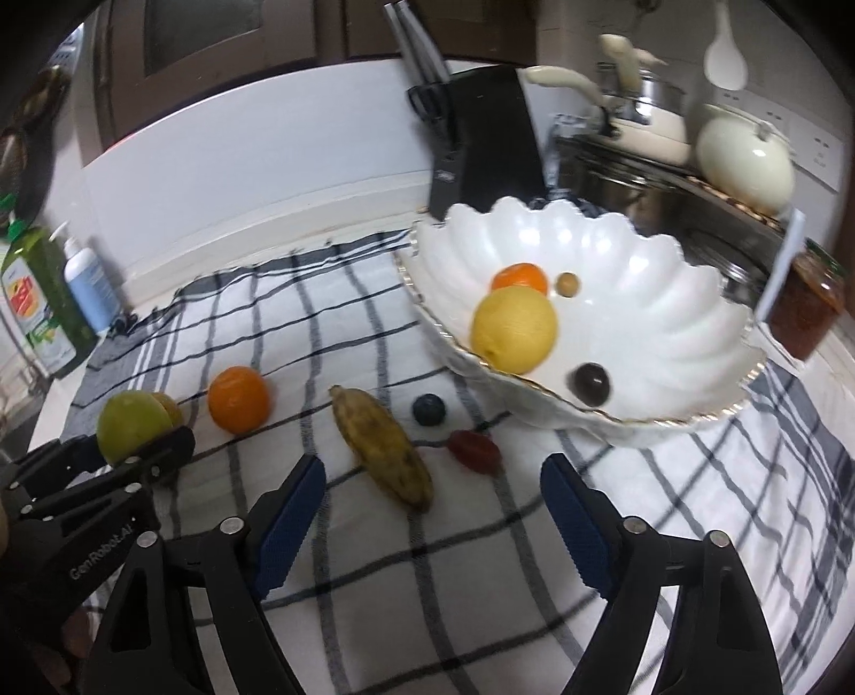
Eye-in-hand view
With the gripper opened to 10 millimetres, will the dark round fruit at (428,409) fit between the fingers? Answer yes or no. No
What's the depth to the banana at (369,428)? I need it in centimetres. 17.1
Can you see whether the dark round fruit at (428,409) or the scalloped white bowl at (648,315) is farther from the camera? scalloped white bowl
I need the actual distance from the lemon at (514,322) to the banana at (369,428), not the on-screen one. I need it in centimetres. 10.0
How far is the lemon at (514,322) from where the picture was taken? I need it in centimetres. 18.3
